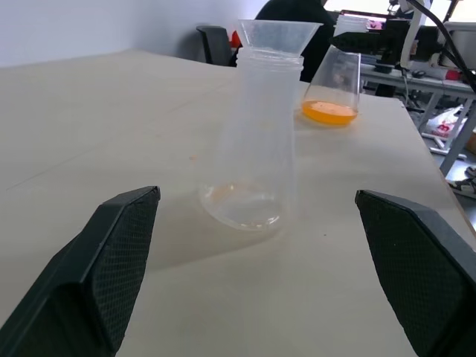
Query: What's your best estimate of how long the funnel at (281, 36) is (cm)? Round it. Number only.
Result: 4
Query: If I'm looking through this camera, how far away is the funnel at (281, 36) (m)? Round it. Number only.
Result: 0.17
